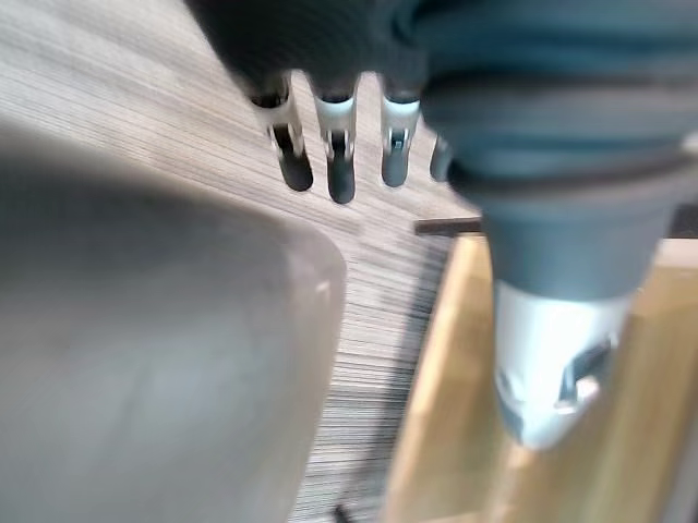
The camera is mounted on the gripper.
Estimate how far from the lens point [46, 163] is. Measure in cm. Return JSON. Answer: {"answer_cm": 10.8}
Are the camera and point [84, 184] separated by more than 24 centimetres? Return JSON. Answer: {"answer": false}
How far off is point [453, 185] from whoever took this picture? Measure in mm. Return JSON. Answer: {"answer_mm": 64}
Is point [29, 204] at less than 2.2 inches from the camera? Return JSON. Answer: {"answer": false}
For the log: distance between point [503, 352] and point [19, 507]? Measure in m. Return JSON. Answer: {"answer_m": 0.158}
